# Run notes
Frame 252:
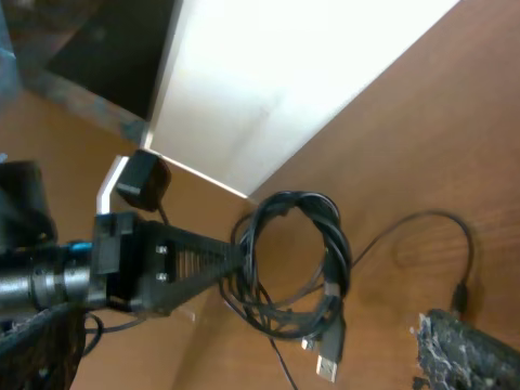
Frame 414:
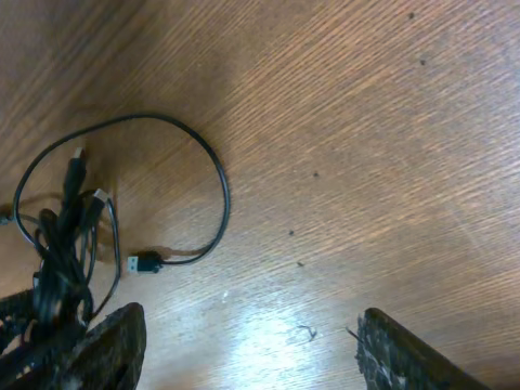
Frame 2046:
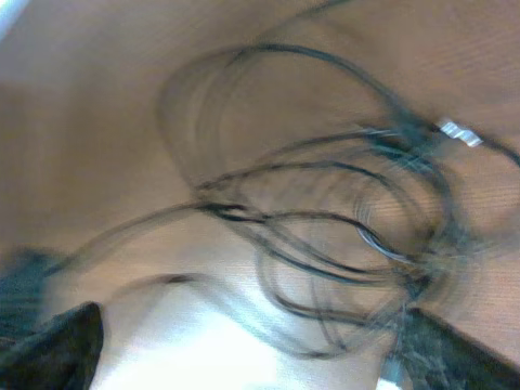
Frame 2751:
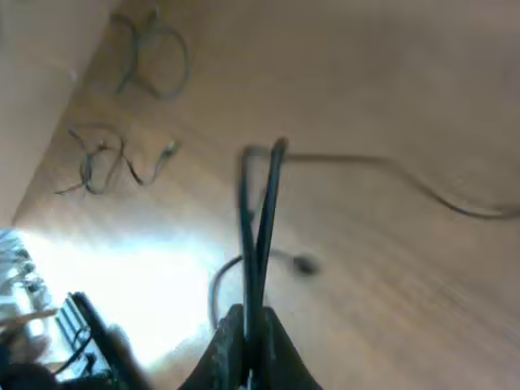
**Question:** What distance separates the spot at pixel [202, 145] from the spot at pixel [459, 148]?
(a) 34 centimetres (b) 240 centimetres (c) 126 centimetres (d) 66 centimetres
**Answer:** (a)

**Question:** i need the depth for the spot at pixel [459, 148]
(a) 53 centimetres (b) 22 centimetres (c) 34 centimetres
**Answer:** (c)

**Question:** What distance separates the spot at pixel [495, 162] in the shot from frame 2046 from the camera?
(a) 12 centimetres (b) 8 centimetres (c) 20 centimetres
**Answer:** (c)

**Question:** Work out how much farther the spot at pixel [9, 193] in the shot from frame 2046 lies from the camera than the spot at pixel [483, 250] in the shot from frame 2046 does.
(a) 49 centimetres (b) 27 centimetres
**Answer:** (a)

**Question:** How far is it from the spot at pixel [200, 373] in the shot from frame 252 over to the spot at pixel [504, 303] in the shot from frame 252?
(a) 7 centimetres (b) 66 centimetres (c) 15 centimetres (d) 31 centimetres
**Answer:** (b)

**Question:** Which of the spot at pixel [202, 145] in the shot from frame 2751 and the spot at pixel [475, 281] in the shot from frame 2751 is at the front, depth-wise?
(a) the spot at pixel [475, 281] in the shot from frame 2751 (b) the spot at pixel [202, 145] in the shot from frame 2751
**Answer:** (a)

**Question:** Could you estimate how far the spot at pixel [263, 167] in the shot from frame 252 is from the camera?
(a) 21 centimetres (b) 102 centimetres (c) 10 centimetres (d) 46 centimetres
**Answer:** (b)

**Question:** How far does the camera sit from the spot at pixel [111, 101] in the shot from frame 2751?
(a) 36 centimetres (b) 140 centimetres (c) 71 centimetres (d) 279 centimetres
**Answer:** (c)

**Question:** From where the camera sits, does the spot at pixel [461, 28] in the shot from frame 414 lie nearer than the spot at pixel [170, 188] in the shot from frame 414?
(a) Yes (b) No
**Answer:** (a)

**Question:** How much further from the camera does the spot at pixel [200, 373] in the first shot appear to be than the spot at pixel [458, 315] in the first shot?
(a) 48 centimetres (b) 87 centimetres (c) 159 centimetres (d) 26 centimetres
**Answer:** (a)

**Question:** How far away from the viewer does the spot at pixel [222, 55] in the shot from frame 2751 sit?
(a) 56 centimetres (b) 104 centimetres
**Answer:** (a)

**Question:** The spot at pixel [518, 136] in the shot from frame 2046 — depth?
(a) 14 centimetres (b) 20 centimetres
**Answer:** (b)

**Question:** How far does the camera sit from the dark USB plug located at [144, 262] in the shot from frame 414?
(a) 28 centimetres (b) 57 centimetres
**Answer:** (a)

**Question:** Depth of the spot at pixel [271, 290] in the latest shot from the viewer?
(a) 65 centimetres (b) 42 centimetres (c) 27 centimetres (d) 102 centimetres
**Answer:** (b)

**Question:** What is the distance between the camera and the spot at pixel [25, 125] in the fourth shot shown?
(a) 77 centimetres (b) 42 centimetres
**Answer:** (a)

